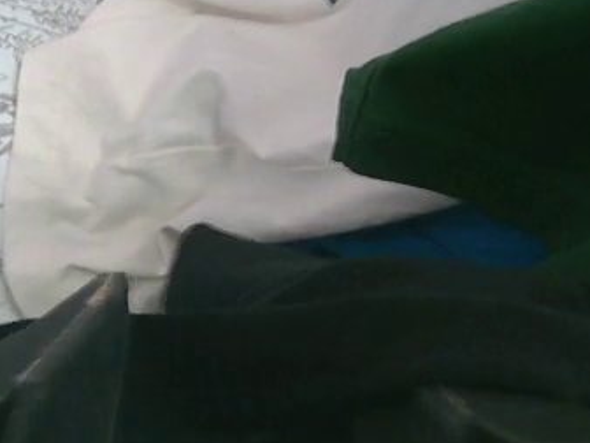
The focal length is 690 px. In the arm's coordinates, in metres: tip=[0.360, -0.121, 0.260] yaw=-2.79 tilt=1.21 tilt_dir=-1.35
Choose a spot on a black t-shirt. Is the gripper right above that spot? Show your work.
Black t-shirt: pixel (392, 324)
Spot straight below the gripper: (88, 370)
Offset right in the picture ≈ 0.014 m
Offset up in the picture ≈ -0.012 m, ignoring height (the point only appears above the landing spot because of the viewpoint)
Picture right, in the arm's axes = (cos(yaw), sin(yaw)) = (cos(-2.79), sin(-2.79)) = (-0.939, -0.344)
Picture up, in the arm's axes = (-sin(yaw), cos(yaw)) = (0.344, -0.939)
Move = offset right · picture right + offset up · picture up = 0.014 · (-0.939, -0.344) + (-0.012) · (0.344, -0.939) = (-0.017, 0.006) m
New position = tip + move = (0.360, -0.121) + (-0.017, 0.006) = (0.343, -0.115) m
Length of the move = √((-0.017)² + 0.006²) = 0.018 m
Lined up (within 0.02 m)? 0.018 < 0.02, so yes
